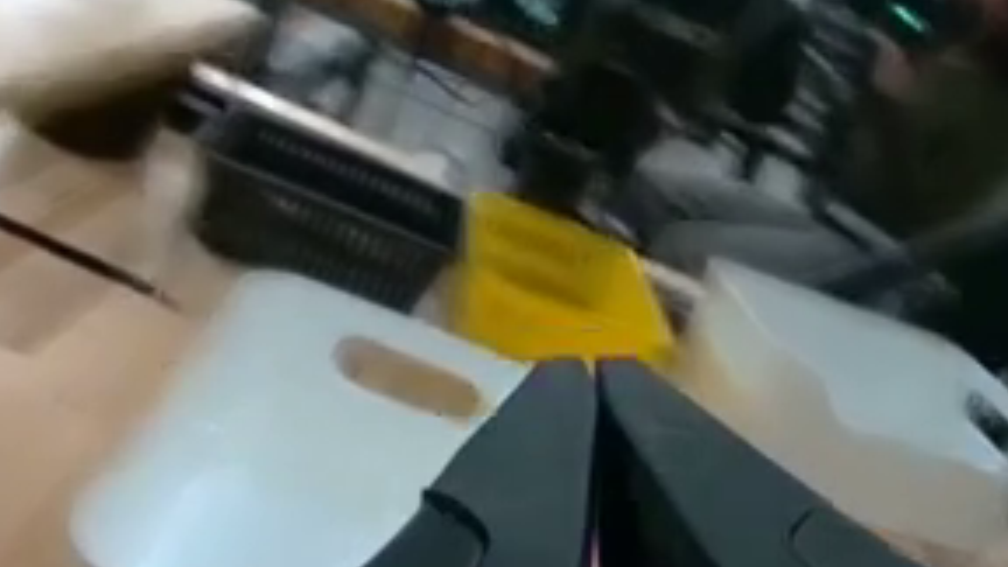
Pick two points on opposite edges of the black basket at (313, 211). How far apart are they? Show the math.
Physical span ≈ 13.5 cm
Opposite edges: (209, 169), (440, 268)
Span in pixels = sqrt((440 - 209)^2 + (268 - 169)^2) = 251 px
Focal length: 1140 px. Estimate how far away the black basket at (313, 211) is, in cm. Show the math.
Depth = focal length * physical span / span in pixels = 1140 * 13.5 / 251 = 61.3 cm
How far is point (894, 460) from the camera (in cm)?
61.7
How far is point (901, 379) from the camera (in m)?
0.75
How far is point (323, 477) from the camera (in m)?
0.44
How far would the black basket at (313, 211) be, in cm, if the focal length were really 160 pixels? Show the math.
Depth = focal length * physical span / span in pixels = 160 * 13.5 / 251 = 8.6 cm
